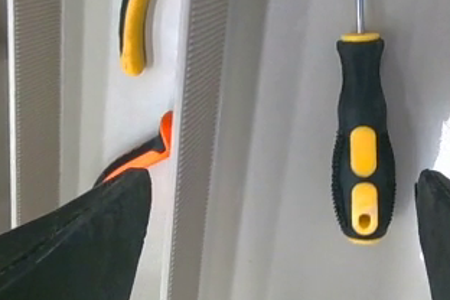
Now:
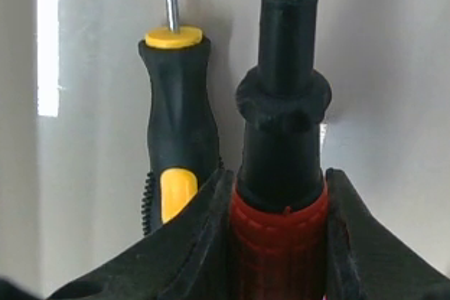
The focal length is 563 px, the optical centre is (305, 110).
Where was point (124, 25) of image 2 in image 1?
[321, 38]
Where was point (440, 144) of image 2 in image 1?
out of view
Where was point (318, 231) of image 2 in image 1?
moved
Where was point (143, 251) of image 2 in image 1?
on the gripper
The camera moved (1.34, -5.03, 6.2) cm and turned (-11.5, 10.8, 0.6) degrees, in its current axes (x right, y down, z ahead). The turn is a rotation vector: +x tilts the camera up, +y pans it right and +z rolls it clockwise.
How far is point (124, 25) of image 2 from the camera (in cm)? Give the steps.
Match in image 1: (321, 38)
Lens distortion: small
With the camera's turn undone = (321, 38) rotated by (11.5, -10.8, -0.6) degrees = (210, -83)
Shift in y = -83 − 25 = -108 px
Pixels from centre = -83 − 110 = -193 px
Depth = (focal length × move down − pixels from centre × move ahead) / shift = (563 × (-5.03) − (-193) × 6.2) / (-108) = (-2831.89 − (-1196.6)) / (-108) = -1635.29 / (-108) = 15.1 cm
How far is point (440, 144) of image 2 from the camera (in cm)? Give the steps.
Match in image 1: out of view, so can't triangulate
Estimated depth ≈ 16.5 cm
